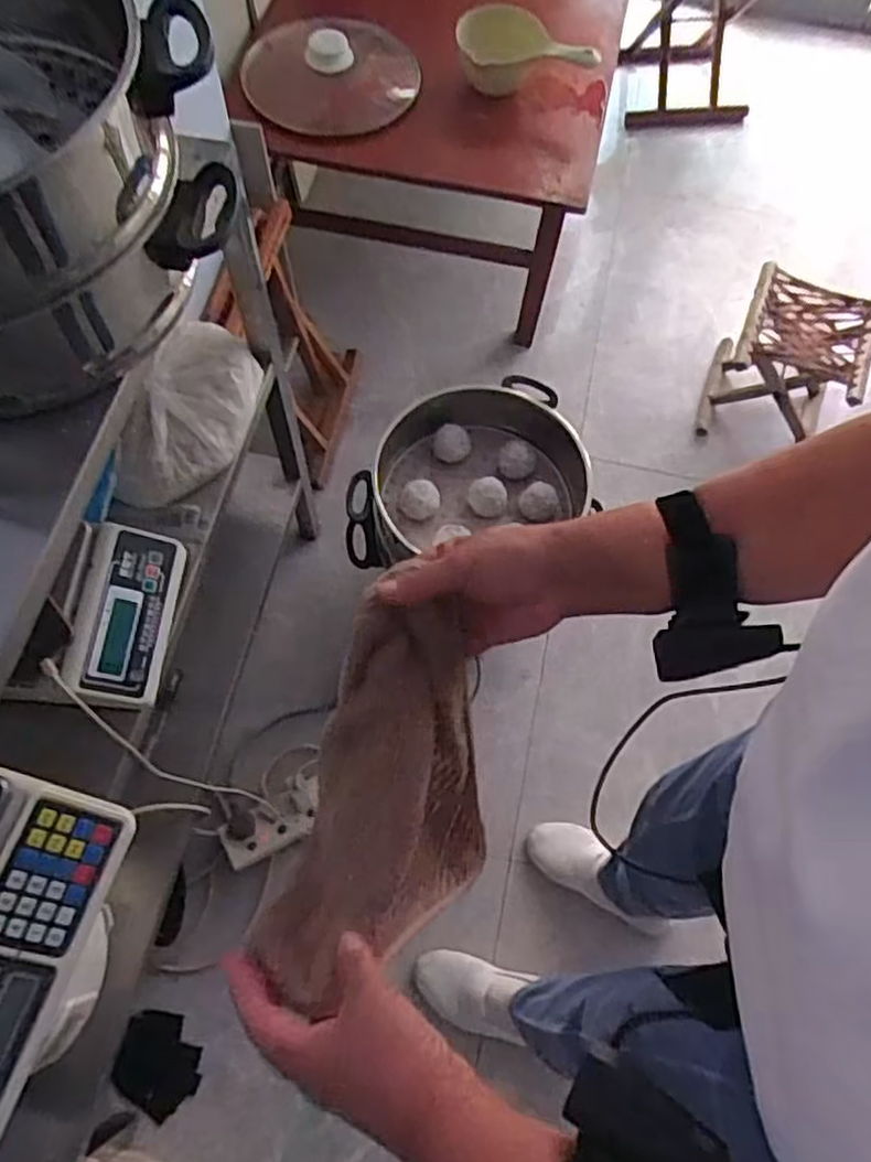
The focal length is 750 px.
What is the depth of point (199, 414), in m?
0.861
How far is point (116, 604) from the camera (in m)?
0.771
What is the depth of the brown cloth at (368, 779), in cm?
51.8
